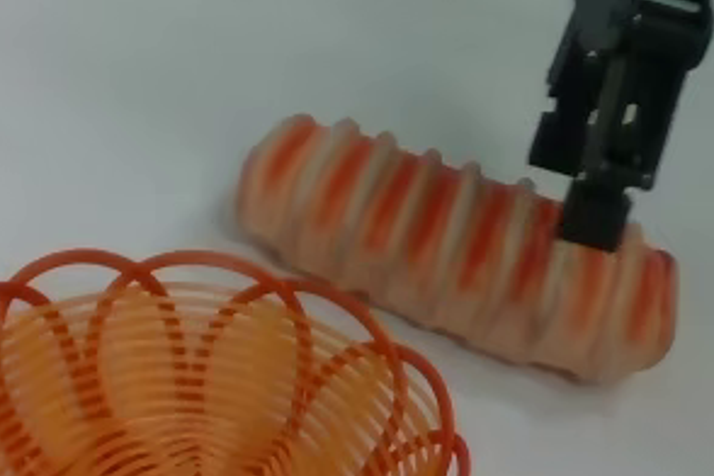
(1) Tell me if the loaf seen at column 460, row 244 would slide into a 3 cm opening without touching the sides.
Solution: no
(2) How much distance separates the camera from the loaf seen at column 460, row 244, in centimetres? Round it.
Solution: around 45 cm
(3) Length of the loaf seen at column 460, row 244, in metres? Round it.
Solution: around 0.14 m
